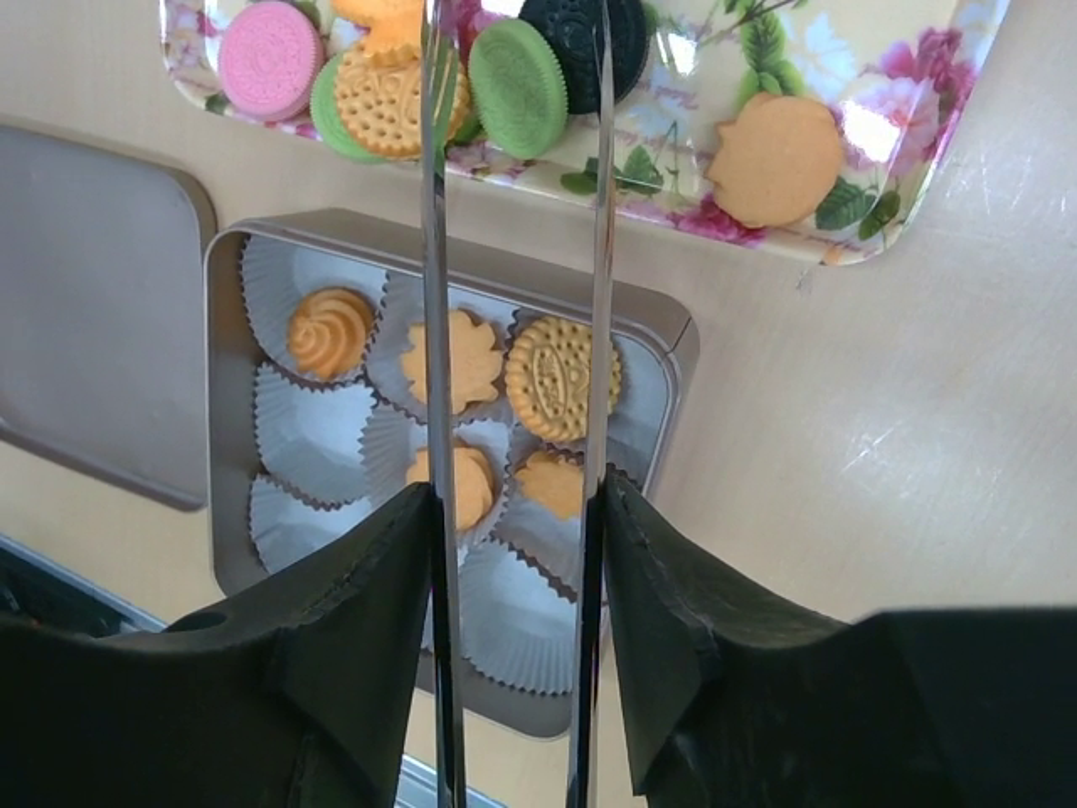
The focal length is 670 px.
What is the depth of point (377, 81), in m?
0.234
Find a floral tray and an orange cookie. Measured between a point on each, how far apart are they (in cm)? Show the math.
Floral tray: at (896, 66), depth ≈ 20.4 cm
Orange cookie: at (547, 369), depth ≈ 24.8 cm
Difference in the image plane ≈ 14.2 cm
Depth difference = 24.8 - 20.4 = 4.4 cm
Distance = √(difference in the image plane² + depth difference²) = √(14.2² + 4.4²) = 14.9 cm
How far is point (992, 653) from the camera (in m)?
0.032
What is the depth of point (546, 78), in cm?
21.2
